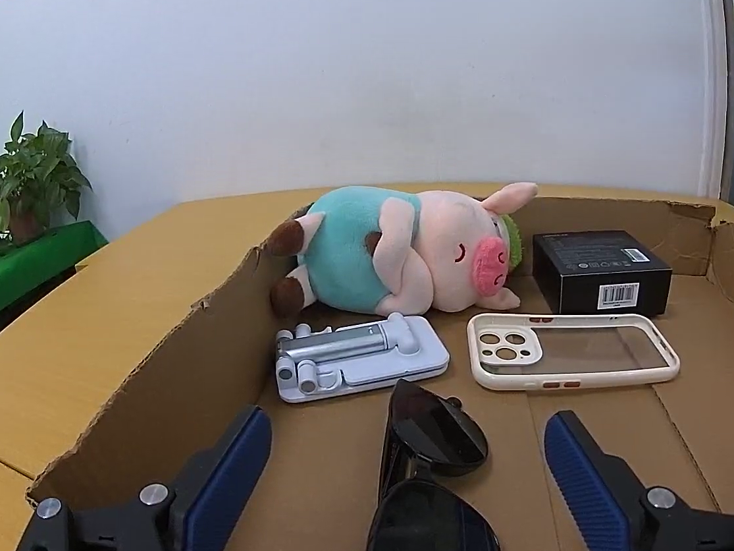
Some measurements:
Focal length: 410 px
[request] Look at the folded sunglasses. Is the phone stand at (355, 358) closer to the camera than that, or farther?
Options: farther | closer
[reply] farther
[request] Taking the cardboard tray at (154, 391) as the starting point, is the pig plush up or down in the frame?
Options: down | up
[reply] up
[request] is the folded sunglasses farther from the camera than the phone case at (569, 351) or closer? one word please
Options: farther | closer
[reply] closer
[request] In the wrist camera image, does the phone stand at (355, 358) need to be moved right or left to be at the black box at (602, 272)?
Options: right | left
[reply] right
